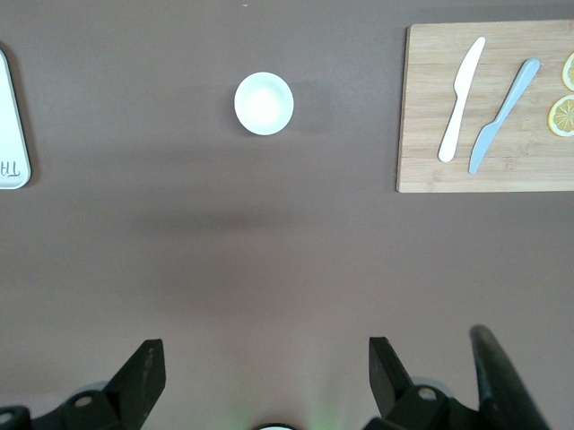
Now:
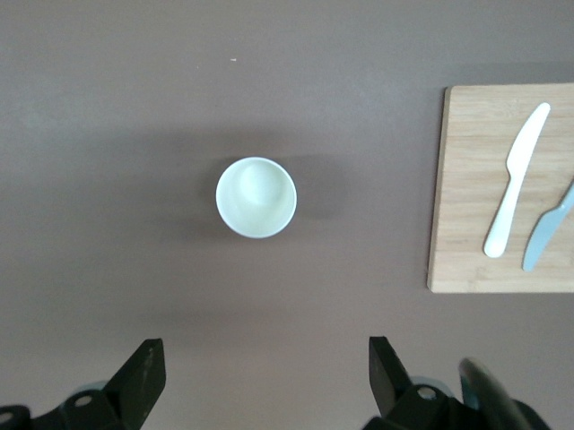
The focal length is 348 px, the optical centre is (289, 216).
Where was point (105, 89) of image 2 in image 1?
[146, 27]
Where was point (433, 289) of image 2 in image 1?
[400, 190]
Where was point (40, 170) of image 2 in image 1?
[94, 94]
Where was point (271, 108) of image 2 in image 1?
[274, 43]
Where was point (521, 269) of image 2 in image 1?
[468, 172]
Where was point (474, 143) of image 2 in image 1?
[429, 70]
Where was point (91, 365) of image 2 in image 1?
[129, 258]
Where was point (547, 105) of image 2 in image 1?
[483, 39]
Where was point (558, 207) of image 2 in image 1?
[494, 121]
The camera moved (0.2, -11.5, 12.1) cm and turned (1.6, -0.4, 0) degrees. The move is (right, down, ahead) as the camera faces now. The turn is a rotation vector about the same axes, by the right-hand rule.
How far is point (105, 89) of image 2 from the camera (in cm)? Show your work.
Match in image 1: (146, 27)
Lens distortion: small
Corrected for the turn = (146, 27) rotated by (-1.6, 0.4, 0) degrees = (151, 40)
Parallax in y = 40 − 89 = -49 px
Pixels from centre = 40 − 216 = -176 px
Depth = (focal length × move down − pixels from centre × move ahead) ÷ parallax = (348 × (-11.5) − (-176) × 12.1) ÷ (-49) = (-4002 − (-2129.6)) ÷ (-49) = -1872.4 ÷ (-49) = 38.2 cm
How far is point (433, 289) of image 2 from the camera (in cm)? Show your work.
Match in image 1: (400, 190)
Lens distortion: small
Corrected for the turn = (400, 190) rotated by (-1.6, 0.4, 0) degrees = (402, 200)
Parallax in y = 200 − 289 = -89 px
Pixels from centre = 200 − 216 = -16 px
Depth = (focal length × move down − pixels from centre × move ahead) ÷ parallax = (348 × (-11.5) − (-16) × 12.1) ÷ (-89) = (-4002 − (-193.6)) ÷ (-89) = -3808.4 ÷ (-89) = 42.8 cm
